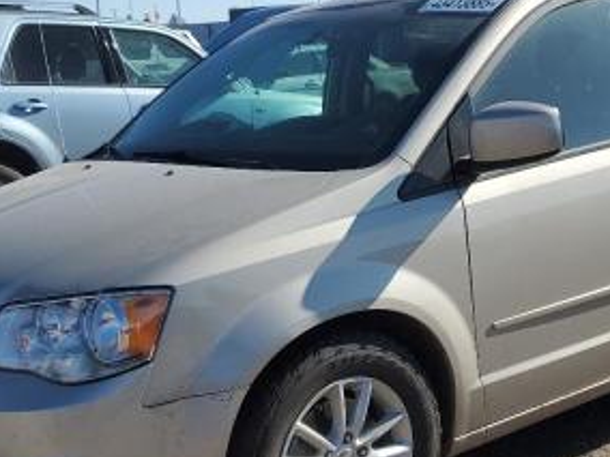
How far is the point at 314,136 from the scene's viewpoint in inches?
152

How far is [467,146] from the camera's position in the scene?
3567mm

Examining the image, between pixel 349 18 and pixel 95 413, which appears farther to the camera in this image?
pixel 349 18

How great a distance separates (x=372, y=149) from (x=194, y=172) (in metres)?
0.65

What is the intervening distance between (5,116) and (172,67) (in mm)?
1658

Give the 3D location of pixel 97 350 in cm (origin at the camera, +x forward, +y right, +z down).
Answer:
(296, -54, 32)

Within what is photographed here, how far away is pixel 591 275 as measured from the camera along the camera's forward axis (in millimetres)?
3864

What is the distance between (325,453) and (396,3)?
6.23ft

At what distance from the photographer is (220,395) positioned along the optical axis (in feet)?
9.82

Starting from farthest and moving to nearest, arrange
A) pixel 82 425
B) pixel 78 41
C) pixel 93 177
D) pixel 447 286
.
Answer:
1. pixel 78 41
2. pixel 93 177
3. pixel 447 286
4. pixel 82 425

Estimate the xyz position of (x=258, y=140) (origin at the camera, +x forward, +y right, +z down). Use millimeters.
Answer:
(4001, -163, -313)

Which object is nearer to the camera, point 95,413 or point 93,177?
point 95,413

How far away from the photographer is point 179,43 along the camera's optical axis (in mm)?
9587

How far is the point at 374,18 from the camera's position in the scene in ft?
14.1

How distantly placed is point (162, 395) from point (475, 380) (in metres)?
1.12

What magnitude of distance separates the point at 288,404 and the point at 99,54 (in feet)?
20.8

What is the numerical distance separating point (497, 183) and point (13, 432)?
1685 millimetres

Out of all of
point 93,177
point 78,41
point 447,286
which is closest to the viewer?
point 447,286

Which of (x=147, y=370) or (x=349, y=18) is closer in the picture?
(x=147, y=370)

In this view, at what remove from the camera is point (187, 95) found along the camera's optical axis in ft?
15.3

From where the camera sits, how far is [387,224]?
11.0ft

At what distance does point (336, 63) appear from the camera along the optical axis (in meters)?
4.27

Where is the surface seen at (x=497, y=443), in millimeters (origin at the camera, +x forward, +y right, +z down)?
(4515, 789, 882)
